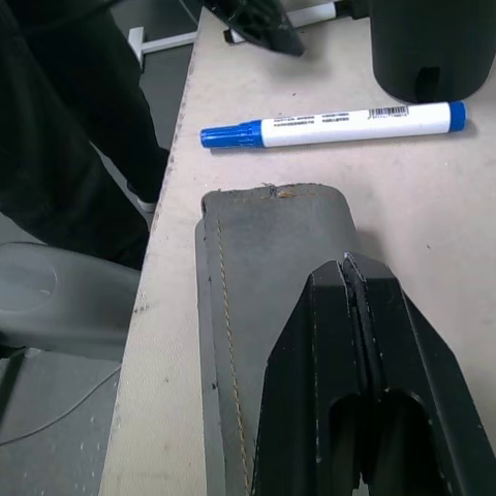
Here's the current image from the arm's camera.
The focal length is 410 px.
- To pick up the marker @ [433, 118], how wide is it across in centimetres? Leave out the unit.
= 1.3
- Along whichever side is longest, how long is the marker @ [433, 118] in centimetres? Leave out the unit.
= 12.6
